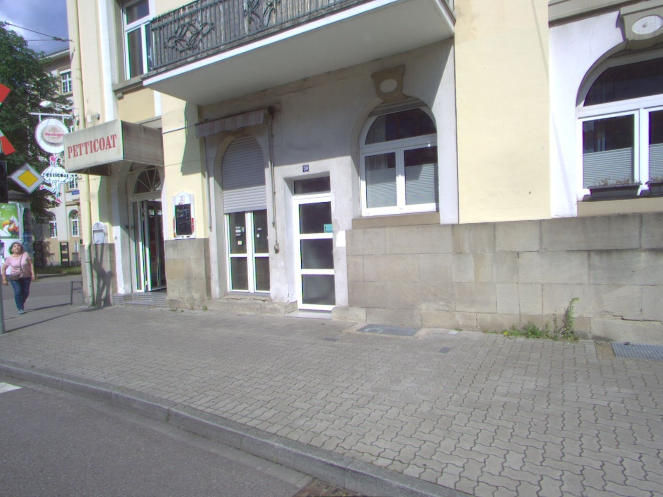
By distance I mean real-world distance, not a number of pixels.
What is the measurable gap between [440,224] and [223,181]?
4.80m

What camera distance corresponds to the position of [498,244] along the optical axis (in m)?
5.60

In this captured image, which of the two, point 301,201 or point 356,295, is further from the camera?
point 301,201

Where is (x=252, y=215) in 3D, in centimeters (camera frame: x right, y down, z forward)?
(-162, -63, 837)

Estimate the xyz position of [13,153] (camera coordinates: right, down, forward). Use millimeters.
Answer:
(-5962, -1711, 7825)

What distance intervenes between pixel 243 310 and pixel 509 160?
538 cm

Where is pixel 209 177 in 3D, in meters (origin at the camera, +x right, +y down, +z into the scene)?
(-2.53, -1.43, 8.56)

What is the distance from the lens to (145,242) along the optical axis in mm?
10917

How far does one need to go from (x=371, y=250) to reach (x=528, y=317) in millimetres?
2464

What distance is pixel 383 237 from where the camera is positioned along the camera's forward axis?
6.46 metres

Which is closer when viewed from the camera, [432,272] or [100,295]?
[432,272]

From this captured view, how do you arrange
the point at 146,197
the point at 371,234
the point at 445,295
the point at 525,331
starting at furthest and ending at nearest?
the point at 146,197
the point at 371,234
the point at 445,295
the point at 525,331

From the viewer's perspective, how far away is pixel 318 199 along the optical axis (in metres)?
7.60

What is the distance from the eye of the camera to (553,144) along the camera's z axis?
17.5 feet

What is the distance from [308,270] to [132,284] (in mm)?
5111

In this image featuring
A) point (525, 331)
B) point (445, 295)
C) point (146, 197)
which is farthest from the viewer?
point (146, 197)

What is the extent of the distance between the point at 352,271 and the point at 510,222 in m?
2.54

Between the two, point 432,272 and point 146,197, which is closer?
point 432,272

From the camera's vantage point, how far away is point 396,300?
6.38m

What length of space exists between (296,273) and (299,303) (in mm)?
579

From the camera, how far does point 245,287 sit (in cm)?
857

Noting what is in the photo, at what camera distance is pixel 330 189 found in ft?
24.4

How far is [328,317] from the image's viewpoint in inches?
289
